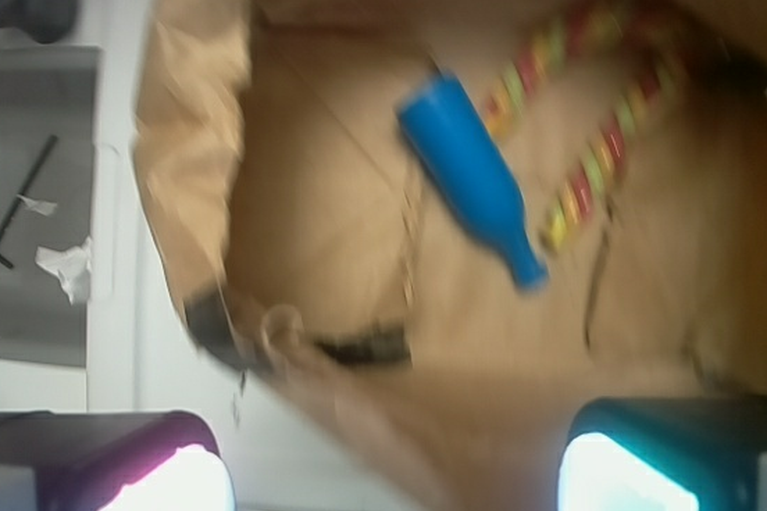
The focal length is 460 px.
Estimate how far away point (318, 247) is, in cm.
24.2
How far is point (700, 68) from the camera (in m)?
0.229
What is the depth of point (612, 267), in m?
0.246
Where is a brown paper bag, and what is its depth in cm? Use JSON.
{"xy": [304, 232], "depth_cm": 24.1}
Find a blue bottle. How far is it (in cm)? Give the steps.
Location: (443, 128)
Edges: (449, 204), (508, 170)
Apparent size = sqrt((508 - 449)^2 + (204 - 170)^2) = 68 px
True size: about 3.4 cm
Distance = focal length * true size / apparent size = 460 * 3.4 / 68 = 23.0 cm
